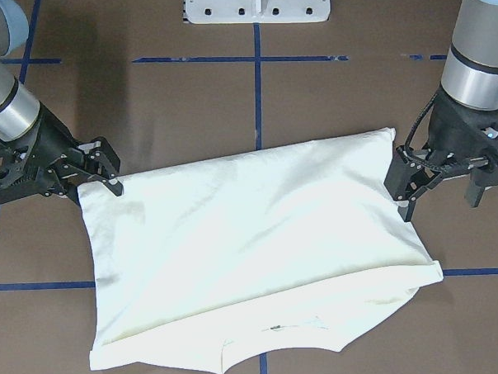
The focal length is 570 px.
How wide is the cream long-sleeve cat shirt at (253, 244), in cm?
28.7
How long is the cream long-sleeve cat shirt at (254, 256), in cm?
47.9
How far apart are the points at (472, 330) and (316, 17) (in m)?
0.60
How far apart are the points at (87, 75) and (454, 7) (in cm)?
67.6
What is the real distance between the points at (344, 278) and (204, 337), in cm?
21.1
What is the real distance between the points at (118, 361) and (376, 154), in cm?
47.9
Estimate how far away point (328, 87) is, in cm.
97.8
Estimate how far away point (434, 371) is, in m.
0.79
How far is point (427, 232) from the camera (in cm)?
87.9
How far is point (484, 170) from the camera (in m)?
0.51
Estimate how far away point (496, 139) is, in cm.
57.3
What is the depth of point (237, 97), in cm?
96.3
